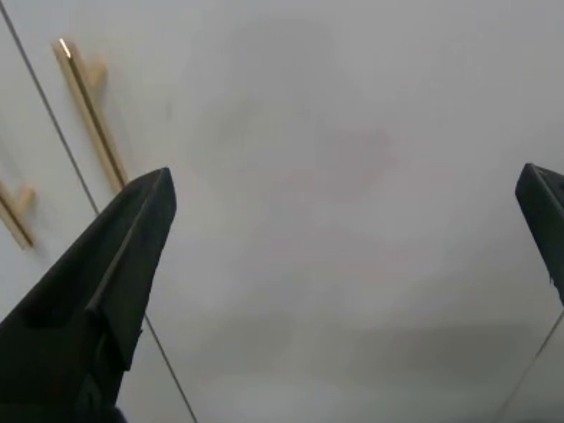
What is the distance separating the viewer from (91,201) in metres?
0.319

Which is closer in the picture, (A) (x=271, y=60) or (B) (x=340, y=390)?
(A) (x=271, y=60)

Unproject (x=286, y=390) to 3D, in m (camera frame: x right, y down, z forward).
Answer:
(0.006, 0.214, 0.561)

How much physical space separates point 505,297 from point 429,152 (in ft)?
0.671

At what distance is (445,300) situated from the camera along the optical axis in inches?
16.38

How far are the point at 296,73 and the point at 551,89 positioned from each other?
0.148 m

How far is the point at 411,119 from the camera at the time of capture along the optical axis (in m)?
0.272

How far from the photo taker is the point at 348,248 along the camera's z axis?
1.181 feet

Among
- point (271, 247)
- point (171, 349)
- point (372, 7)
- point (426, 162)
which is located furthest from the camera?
point (171, 349)

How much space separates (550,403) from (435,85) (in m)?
0.572

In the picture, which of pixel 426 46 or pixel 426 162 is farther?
pixel 426 162

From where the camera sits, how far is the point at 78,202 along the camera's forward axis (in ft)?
1.050

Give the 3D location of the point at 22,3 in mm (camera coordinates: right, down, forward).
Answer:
(-120, -97, 222)

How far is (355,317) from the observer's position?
43.6 centimetres

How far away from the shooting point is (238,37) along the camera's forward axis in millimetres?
235

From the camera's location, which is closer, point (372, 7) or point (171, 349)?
point (372, 7)

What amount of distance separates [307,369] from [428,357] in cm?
13.3

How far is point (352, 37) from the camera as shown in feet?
0.771

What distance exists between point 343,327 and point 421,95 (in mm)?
261

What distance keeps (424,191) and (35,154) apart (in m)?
0.248

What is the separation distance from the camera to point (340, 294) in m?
0.407

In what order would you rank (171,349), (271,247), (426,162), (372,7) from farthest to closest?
1. (171,349)
2. (271,247)
3. (426,162)
4. (372,7)

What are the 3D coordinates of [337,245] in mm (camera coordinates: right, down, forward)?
(44, 26, 357)
